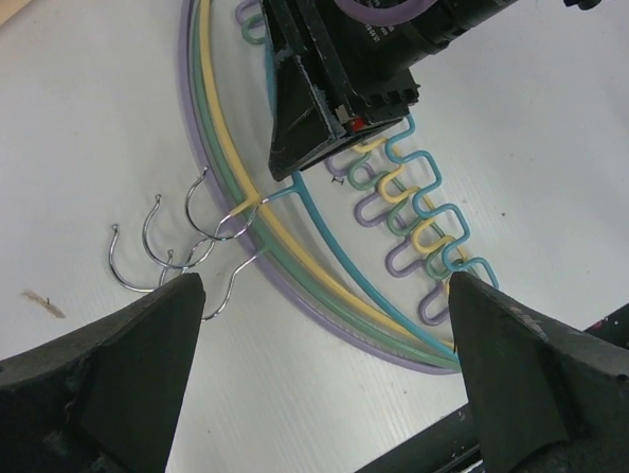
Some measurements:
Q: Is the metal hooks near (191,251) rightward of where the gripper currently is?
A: Nope.
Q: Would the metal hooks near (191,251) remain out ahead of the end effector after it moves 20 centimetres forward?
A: Nope.
